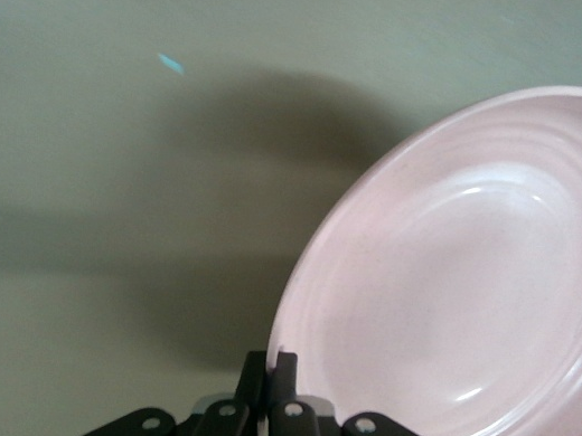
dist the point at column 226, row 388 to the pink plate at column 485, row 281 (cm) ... 19.8
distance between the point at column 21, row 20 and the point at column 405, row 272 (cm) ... 20.6
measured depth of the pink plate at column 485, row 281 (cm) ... 18.0
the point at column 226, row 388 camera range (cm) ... 30.0
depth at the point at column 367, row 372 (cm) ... 18.0
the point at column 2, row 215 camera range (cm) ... 23.1
